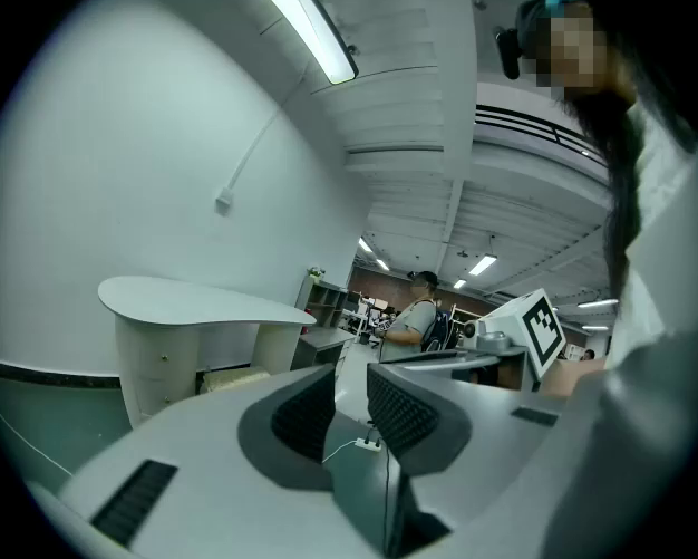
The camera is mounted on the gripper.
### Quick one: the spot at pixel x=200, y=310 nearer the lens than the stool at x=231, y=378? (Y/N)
Y

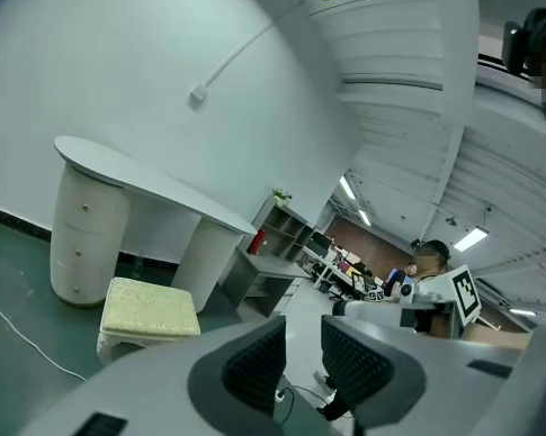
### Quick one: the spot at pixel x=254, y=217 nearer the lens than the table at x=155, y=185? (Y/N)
N

